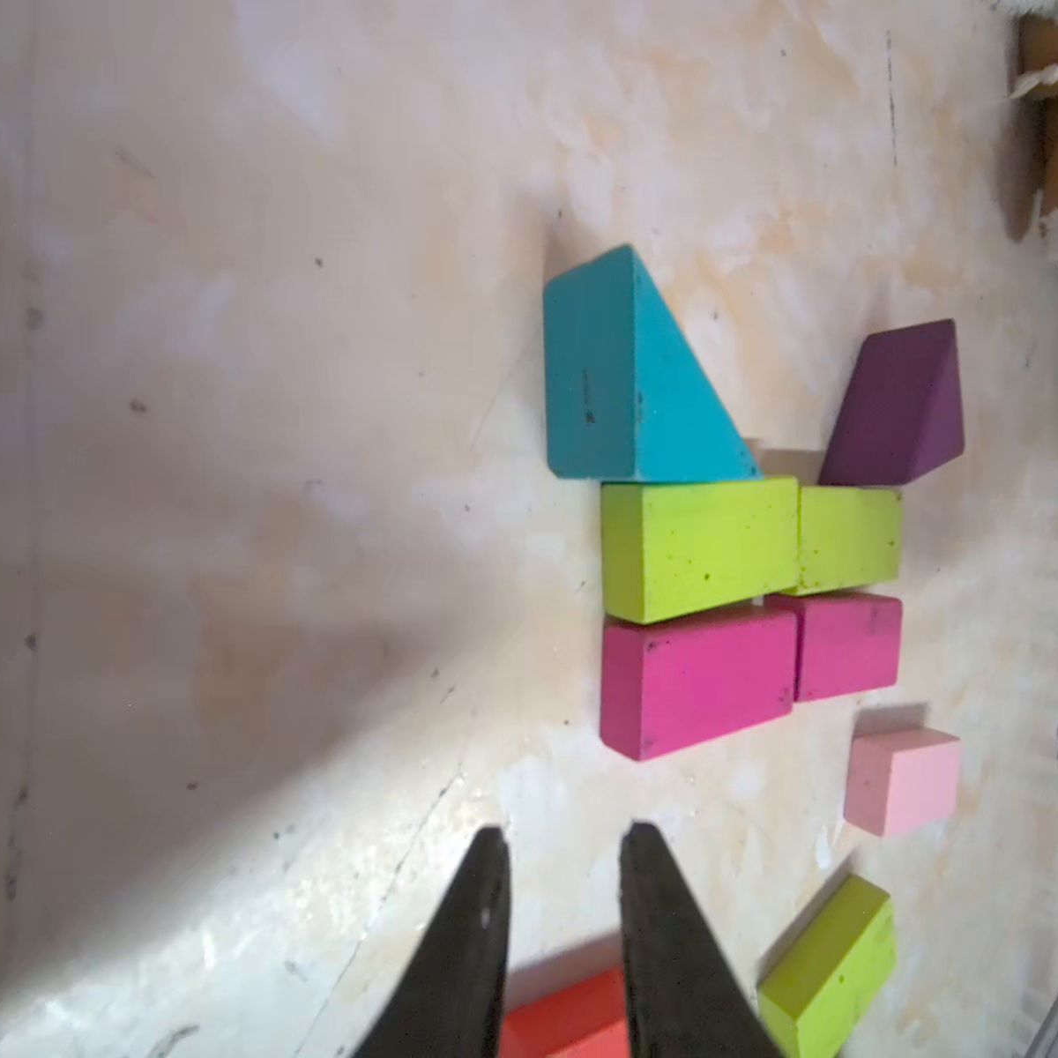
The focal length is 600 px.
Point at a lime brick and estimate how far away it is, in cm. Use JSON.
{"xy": [820, 989], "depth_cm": 19.0}
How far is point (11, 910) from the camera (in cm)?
8.5
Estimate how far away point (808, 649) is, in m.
0.17
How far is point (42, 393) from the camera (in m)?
0.08
